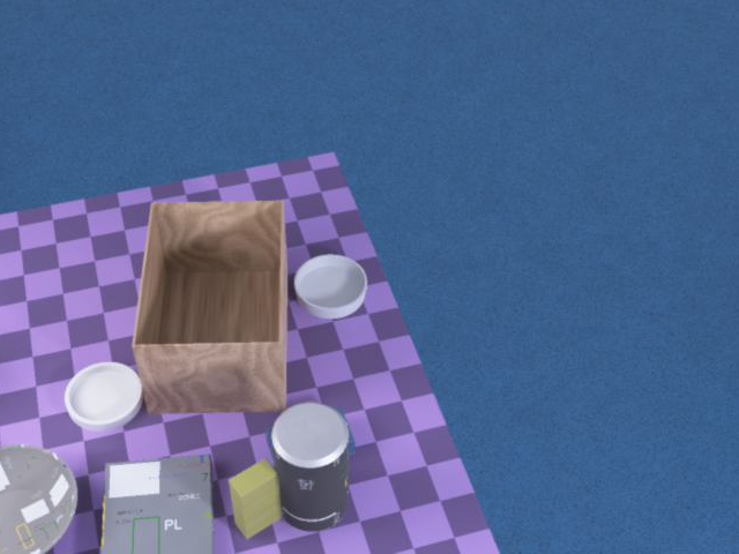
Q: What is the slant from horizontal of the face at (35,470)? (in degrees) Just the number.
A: 51
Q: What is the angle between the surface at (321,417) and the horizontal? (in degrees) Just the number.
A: 0
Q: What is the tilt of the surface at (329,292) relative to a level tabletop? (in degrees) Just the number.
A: 0
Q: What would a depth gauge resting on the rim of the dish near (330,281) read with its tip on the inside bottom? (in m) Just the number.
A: 0.016
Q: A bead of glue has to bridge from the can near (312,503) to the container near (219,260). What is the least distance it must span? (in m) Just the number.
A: 0.074
